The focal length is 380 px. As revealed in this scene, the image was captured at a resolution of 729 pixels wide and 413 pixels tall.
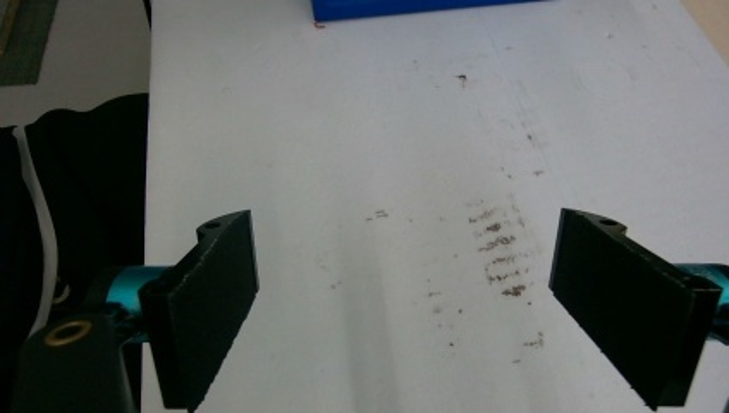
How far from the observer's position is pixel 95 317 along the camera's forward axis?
6.1 centimetres

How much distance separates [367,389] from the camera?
0.22 metres

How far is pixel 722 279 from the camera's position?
7.2cm

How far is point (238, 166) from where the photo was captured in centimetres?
27.8

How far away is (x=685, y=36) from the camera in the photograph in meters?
0.35

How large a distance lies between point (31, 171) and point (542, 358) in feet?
1.54

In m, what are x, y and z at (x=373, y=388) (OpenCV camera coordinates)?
(0.006, 0.108, 0.221)

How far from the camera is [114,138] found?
378 millimetres

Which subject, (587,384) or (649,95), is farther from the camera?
(649,95)

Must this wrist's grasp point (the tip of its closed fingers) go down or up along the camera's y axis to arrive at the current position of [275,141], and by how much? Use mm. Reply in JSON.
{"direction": "up", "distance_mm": 55}

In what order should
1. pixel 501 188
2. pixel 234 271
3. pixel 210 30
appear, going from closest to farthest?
pixel 234 271
pixel 501 188
pixel 210 30

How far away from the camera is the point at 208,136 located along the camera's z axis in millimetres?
287

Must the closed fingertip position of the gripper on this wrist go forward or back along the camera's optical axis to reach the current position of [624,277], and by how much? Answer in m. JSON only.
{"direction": "back", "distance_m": 0.035}

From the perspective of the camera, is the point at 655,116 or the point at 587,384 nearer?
the point at 587,384

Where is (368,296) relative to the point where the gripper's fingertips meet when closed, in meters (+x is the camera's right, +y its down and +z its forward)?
(-0.006, 0.053, 0.131)

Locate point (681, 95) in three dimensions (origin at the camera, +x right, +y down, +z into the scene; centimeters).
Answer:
(27.4, -9.5, 32.0)

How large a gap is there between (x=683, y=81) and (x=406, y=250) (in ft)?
0.97

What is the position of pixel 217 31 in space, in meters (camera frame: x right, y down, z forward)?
(-0.130, -0.154, 0.329)

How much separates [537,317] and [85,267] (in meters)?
0.38

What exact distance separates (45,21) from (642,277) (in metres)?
1.65

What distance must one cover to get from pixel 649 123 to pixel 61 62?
1447 millimetres

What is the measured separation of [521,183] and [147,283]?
267 mm

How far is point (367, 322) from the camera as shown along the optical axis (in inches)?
9.32

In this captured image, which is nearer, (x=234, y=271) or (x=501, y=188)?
(x=234, y=271)

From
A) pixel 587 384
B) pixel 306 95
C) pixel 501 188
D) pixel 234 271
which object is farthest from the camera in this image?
pixel 306 95

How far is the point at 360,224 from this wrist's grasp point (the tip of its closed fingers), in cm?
15.1

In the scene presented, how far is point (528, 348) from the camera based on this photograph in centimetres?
23.4
